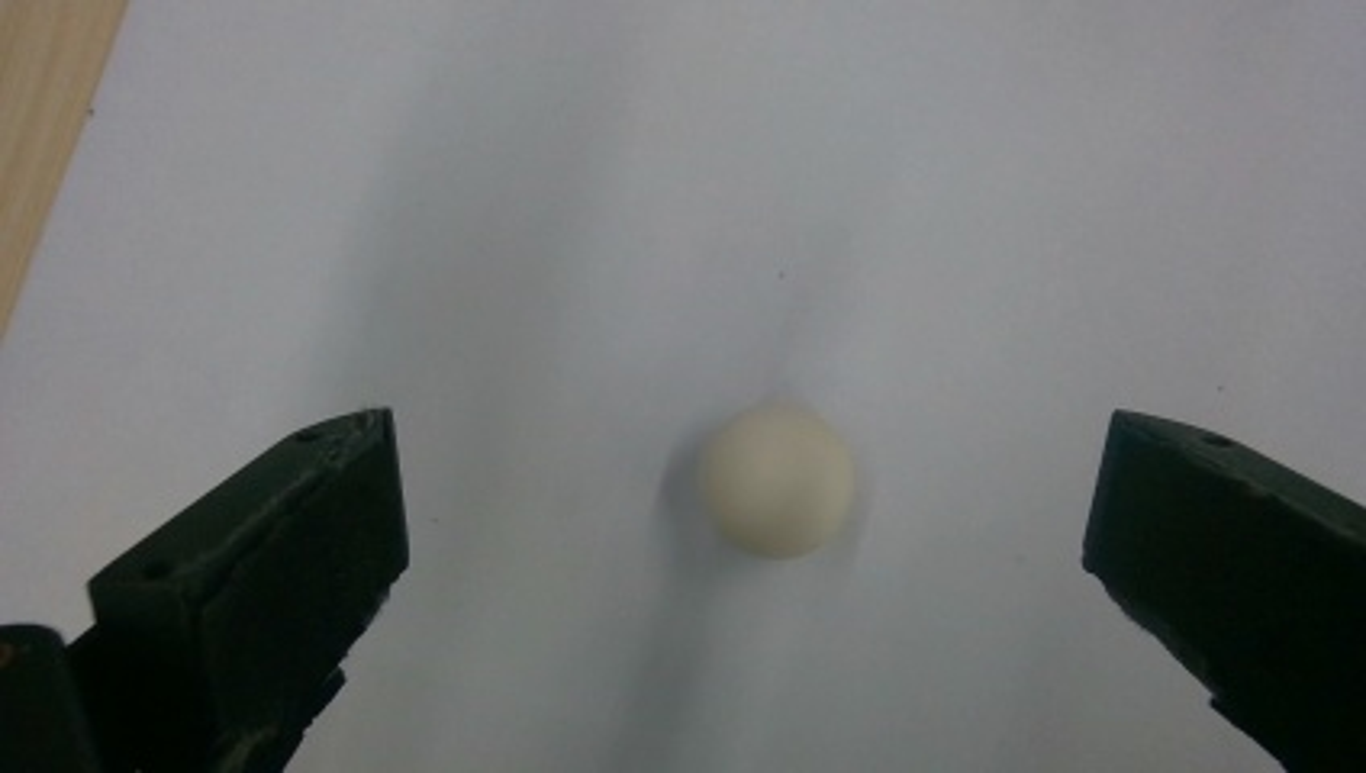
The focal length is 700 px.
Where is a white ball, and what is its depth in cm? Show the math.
Pixel: (774, 475)
Edges: (700, 479), (852, 479)
Size in pixels = 852 - 700 = 152 px
Real size ≈ 3.7 cm
Distance = focal length · real size / size in pixels = 700 · 3.7 / 152 = 17.0 cm
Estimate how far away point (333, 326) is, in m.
0.22
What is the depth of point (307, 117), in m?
0.23
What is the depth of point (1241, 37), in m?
0.20
